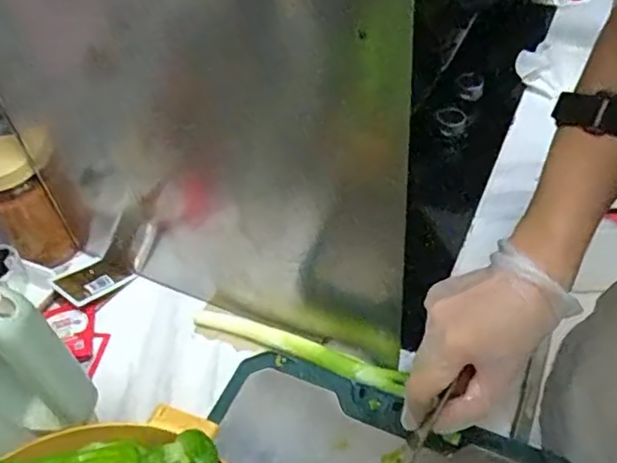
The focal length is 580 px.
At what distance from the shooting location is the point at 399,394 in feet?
1.677

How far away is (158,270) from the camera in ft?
2.144

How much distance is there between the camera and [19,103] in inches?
23.88

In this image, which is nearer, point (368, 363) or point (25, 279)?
point (368, 363)

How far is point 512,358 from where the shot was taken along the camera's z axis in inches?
14.78

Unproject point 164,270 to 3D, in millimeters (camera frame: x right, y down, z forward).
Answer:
(-159, 43, 648)

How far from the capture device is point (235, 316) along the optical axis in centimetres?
60.2

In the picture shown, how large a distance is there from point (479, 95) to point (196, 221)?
439 millimetres

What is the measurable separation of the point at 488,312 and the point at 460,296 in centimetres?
2.2

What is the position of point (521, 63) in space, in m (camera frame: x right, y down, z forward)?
(0.315, -0.249, 0.837)

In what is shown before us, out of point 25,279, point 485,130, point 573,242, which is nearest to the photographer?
point 573,242

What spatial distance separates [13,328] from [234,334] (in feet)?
0.889

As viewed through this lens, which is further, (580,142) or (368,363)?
(368,363)

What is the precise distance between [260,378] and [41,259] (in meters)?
0.320

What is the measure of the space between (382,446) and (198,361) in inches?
8.57

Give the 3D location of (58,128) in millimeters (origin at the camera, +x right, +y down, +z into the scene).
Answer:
(-277, -114, 654)

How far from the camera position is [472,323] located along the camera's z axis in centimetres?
37.2

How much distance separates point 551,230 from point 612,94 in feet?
0.316

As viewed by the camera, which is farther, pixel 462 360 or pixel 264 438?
pixel 264 438

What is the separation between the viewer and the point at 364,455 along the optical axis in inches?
18.84

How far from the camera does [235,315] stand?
0.603 m

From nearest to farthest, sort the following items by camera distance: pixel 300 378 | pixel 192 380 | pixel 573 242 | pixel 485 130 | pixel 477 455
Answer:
pixel 573 242, pixel 477 455, pixel 300 378, pixel 192 380, pixel 485 130

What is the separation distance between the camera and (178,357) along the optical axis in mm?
604
